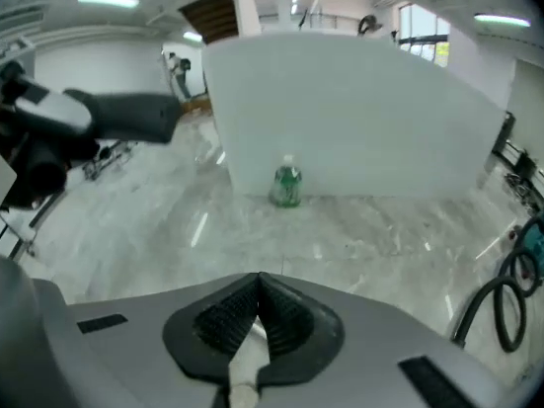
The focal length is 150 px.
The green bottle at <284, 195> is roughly 9.6 cm across.
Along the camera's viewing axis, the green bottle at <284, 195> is 56.3 cm out.
